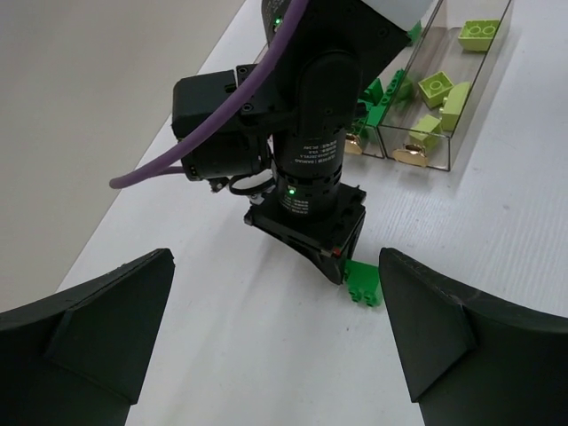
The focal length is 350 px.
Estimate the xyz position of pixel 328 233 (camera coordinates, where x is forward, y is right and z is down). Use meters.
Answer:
(0.303, 0.037, 0.014)

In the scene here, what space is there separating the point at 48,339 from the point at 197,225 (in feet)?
1.481

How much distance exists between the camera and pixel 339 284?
1.226 ft

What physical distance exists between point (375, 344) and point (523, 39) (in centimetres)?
41.4

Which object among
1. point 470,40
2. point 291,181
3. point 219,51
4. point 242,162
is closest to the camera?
point 242,162

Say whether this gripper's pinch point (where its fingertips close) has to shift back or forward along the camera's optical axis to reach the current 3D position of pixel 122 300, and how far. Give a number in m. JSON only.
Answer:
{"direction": "back", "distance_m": 0.043}

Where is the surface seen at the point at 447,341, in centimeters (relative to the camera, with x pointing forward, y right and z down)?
(8.6, 4.0, 3.1)

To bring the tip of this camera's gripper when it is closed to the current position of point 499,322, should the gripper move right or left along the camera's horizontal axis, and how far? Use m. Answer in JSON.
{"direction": "right", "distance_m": 0.048}

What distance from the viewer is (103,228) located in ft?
1.984

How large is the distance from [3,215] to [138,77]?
0.985 ft

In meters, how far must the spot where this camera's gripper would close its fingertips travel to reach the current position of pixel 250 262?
0.309

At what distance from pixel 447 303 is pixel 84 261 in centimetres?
63.4

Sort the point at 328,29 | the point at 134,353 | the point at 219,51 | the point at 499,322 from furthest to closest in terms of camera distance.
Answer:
the point at 219,51 → the point at 328,29 → the point at 134,353 → the point at 499,322

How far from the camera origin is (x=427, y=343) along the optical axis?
3.90 inches

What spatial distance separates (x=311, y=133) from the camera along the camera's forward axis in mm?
212

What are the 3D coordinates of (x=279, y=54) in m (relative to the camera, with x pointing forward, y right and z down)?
(0.163, -0.004, -0.077)

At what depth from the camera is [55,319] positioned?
0.254 ft

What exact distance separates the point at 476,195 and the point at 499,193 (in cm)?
2.2

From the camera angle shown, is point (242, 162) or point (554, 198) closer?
point (242, 162)

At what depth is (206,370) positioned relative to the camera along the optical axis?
0.414 metres

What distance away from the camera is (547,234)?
331mm

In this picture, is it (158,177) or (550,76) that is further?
(158,177)

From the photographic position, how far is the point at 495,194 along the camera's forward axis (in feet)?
1.197

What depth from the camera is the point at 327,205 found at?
29.9 centimetres

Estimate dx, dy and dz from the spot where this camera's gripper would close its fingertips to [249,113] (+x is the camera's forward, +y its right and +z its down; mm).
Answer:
(61, -16, -80)

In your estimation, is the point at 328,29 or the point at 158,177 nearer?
the point at 328,29

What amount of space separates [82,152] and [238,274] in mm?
338
